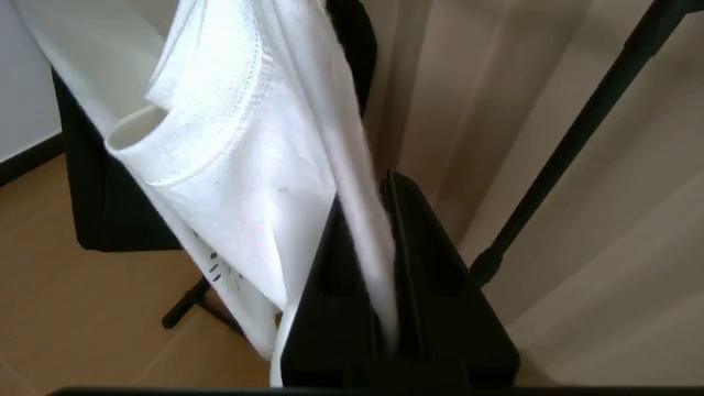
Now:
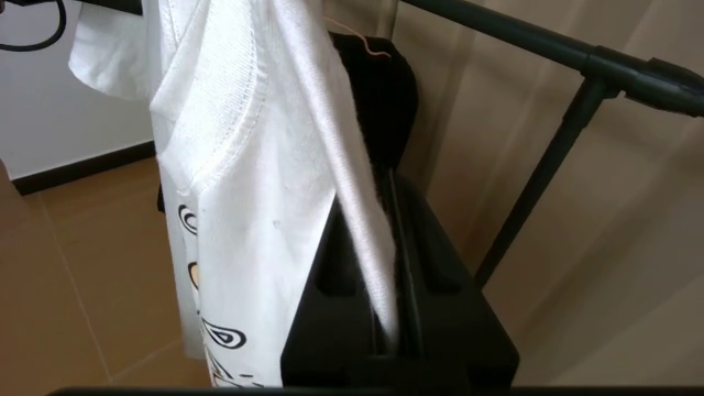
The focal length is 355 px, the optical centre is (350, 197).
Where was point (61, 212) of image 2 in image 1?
out of view
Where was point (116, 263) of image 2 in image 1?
[34, 305]
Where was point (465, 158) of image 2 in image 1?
[436, 104]
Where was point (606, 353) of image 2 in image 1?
[586, 264]
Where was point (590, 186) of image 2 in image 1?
[575, 113]
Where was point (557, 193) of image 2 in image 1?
[540, 125]
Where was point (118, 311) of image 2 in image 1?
[59, 359]
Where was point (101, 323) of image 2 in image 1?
[42, 380]
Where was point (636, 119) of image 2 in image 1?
[629, 33]
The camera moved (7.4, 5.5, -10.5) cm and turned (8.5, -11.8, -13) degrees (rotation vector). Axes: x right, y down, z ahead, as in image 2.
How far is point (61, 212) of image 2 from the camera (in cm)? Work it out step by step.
Match in image 1: out of view, so can't triangulate
Depth by eye: about 151.5 cm
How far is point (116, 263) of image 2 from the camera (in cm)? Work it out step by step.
Match in image 1: (34, 305)
Lens distortion: too large to triangulate
Depth by eye: about 137.8 cm
